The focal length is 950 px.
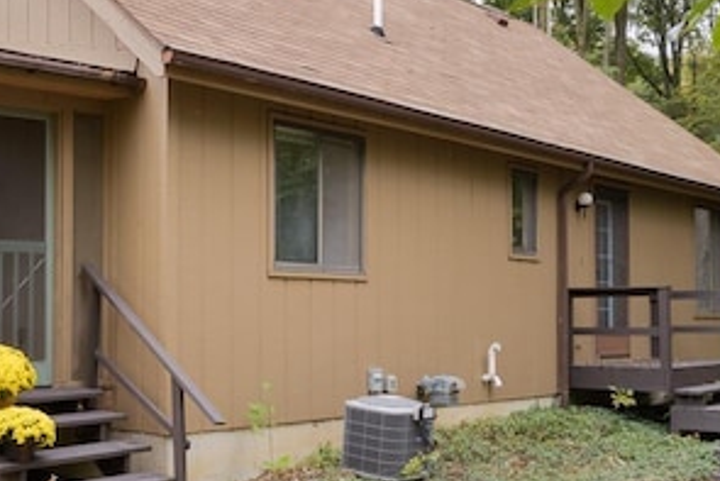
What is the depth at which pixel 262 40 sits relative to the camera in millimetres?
7449

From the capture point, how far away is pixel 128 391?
6.35 metres

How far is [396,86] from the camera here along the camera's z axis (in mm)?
8480

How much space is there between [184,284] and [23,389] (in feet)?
4.38

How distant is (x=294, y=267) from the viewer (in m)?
7.24

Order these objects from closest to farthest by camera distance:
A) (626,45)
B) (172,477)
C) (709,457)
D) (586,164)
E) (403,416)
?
(172,477) < (403,416) < (709,457) < (586,164) < (626,45)

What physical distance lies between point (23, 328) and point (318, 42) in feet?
12.2

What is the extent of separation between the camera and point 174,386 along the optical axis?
220 inches

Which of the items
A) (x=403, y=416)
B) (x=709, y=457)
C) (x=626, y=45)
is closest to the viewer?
(x=403, y=416)

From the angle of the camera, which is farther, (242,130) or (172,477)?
(242,130)

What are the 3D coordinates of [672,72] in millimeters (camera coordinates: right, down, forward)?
(8333, -4531, 27280)

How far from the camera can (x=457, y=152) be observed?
906cm

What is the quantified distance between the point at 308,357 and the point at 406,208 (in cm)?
179

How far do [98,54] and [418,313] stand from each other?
141 inches

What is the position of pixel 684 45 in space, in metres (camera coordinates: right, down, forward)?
(8.51, -5.17, 26.88)

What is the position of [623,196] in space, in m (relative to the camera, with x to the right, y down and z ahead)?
(3.07, -0.51, 11.80)

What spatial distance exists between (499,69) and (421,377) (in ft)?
16.7

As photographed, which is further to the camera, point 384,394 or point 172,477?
point 384,394

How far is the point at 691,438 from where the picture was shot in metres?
9.10

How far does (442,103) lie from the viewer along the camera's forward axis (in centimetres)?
885

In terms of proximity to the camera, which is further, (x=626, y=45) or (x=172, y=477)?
(x=626, y=45)

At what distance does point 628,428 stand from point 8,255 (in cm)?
615

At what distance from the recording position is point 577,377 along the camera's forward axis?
10.3m
